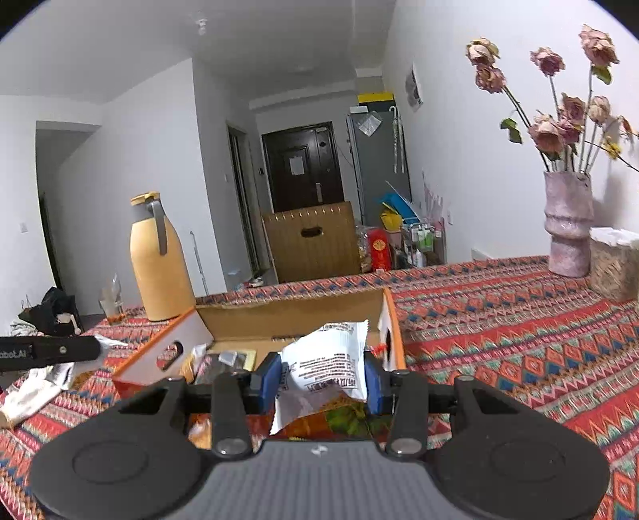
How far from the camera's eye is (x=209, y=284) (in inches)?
115.35

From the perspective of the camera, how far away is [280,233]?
4.050ft

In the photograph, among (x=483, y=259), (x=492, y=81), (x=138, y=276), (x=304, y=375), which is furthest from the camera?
(x=483, y=259)

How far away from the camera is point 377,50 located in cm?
248.2

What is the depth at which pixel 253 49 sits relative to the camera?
93.52 inches

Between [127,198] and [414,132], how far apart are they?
2.985 metres

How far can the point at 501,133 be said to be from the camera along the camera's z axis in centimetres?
89.6

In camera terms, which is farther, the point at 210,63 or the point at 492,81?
the point at 210,63

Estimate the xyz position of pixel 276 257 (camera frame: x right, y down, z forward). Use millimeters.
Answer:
(-185, -130, 1234)

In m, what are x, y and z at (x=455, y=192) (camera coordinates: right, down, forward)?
(0.811, -0.582, 1.597)

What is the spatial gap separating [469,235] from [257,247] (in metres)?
3.083

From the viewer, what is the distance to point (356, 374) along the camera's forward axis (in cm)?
12.9

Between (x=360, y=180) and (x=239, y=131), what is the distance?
1.928 m

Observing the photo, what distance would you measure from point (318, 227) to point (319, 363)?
116.1cm

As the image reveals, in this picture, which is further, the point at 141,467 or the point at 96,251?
the point at 96,251

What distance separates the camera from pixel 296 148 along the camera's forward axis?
14.641 ft

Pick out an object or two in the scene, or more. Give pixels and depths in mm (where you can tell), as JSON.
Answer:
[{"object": "woven tissue box", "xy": [613, 262]}, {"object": "white snack packet", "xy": [330, 366], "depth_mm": 131}]

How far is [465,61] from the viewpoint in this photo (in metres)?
0.954
